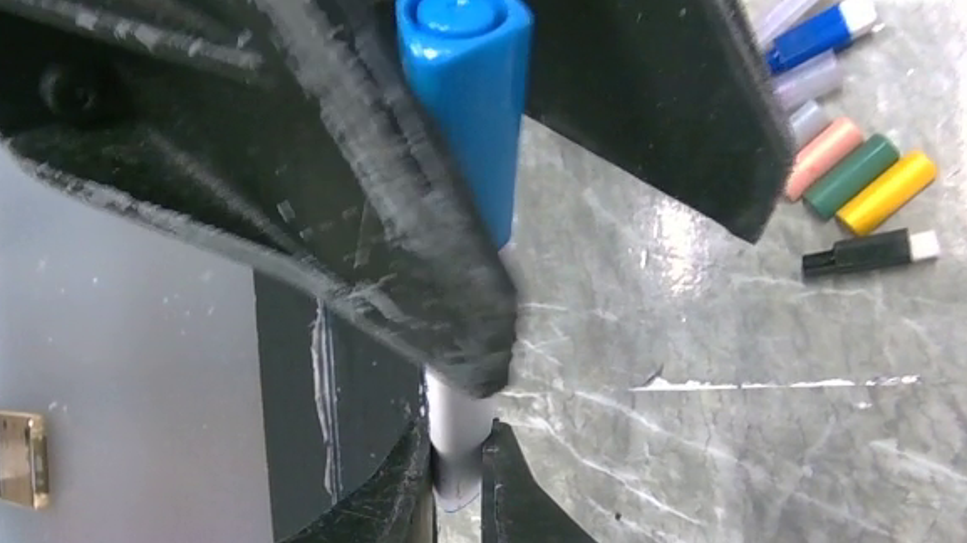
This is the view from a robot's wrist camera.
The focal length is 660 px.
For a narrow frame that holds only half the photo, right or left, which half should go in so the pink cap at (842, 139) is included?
right
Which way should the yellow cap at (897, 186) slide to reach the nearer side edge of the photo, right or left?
right
